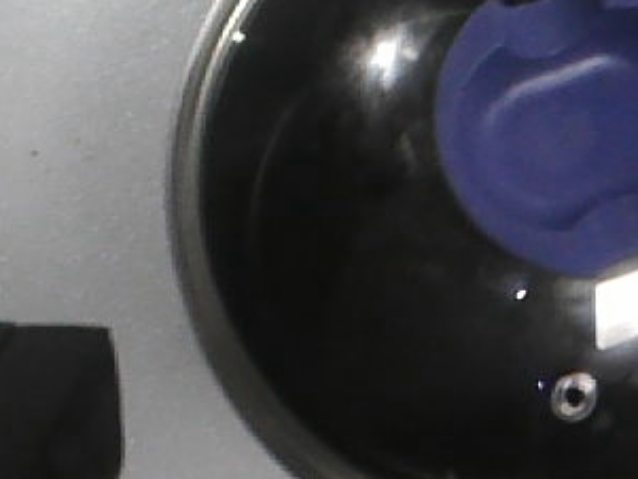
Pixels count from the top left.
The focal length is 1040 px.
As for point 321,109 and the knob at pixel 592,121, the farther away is point 321,109.
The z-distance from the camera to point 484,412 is 219 millimetres.
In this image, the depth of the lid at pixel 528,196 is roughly 189 millimetres.
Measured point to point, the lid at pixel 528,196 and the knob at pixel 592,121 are 20 millimetres apart.
